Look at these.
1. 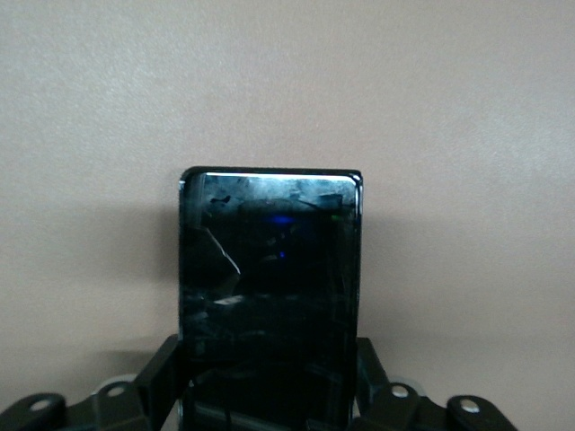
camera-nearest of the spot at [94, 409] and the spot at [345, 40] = spot at [94, 409]
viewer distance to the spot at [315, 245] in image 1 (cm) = 13.8
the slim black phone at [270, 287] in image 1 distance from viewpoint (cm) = 13.8
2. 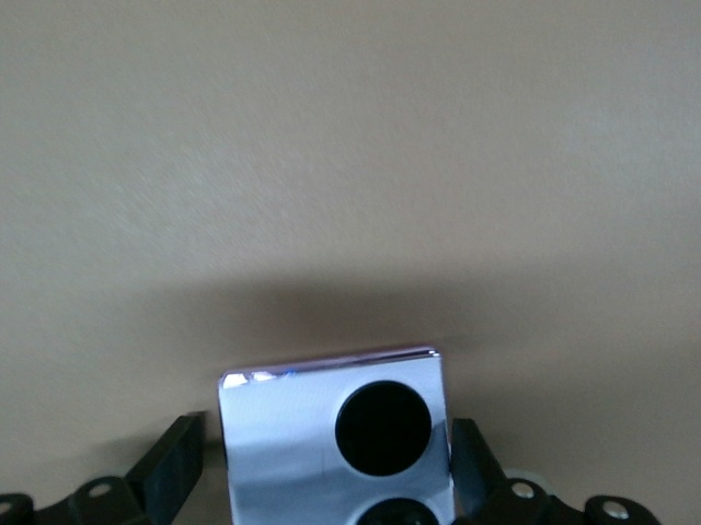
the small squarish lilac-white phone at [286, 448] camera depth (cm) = 14.1
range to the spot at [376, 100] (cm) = 15.2
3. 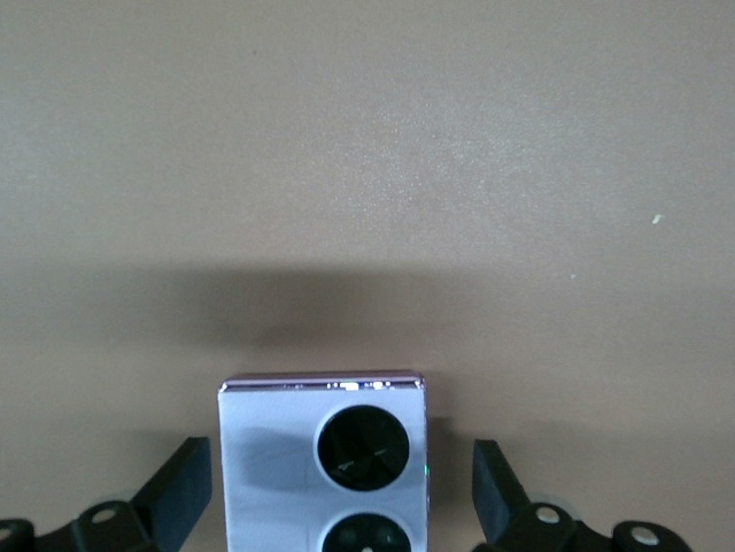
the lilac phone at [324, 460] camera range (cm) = 15.5
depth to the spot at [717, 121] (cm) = 15.9
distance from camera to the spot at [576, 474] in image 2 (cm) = 16.7
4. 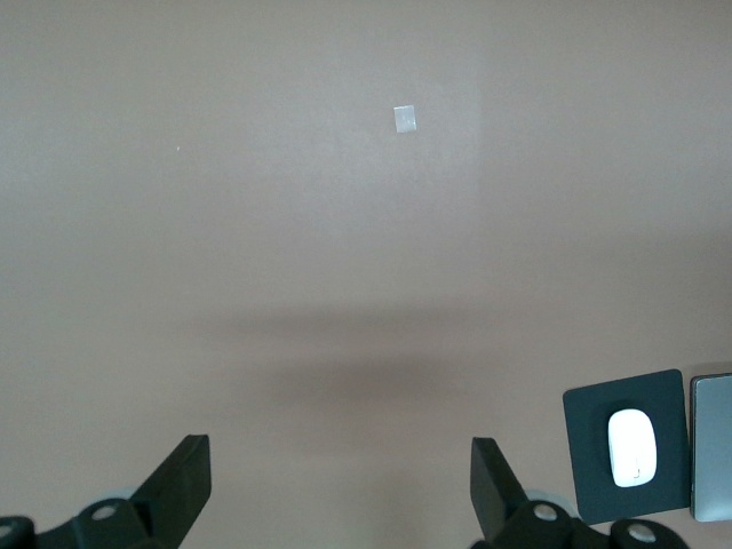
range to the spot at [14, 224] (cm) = 54.9
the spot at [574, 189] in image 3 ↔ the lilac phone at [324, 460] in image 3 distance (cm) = 13.2
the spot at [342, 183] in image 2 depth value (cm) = 15.2
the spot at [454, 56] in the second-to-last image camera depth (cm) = 15.8
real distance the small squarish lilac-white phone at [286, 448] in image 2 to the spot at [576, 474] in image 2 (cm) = 11.6
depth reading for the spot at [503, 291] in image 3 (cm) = 16.5
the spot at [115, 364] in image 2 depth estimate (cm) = 14.3
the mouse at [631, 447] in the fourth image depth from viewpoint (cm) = 57.8
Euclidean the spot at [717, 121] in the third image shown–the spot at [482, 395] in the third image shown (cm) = 13.0
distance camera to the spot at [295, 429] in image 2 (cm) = 14.1
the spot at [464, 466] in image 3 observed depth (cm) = 17.2
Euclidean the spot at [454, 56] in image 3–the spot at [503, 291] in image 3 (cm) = 8.6
